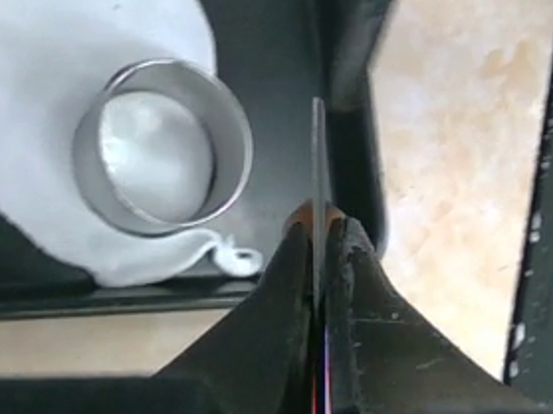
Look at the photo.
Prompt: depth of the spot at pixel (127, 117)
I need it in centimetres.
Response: 38.3 cm from the camera.

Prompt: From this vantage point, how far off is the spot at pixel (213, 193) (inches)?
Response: The spot at pixel (213, 193) sits about 15.5 in away.

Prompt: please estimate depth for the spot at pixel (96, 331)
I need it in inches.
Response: Approximately 14.3 in.

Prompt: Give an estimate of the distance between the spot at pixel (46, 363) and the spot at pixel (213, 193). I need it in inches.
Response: ~4.0 in

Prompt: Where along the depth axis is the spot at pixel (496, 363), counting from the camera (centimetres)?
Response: It's roughly 45.3 cm from the lens.

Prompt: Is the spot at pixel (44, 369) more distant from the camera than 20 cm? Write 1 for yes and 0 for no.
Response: 1

